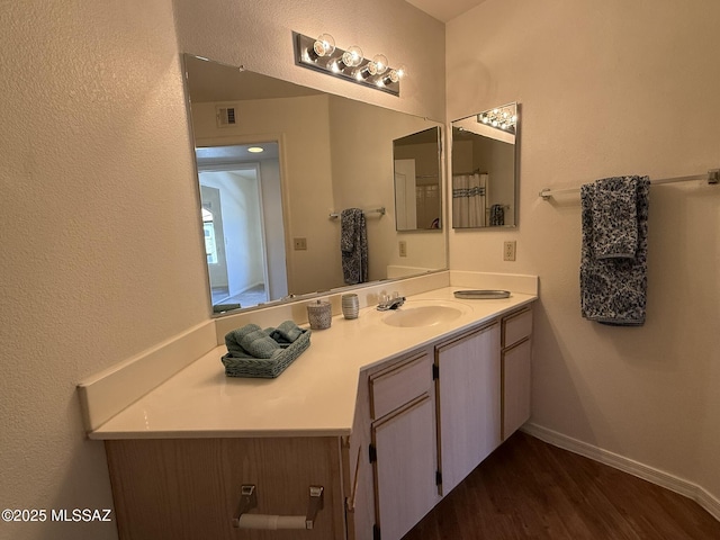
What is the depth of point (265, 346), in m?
0.997
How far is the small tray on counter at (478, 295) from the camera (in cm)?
188.2
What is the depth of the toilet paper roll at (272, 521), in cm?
72.4
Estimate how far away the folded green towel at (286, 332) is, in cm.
114.6
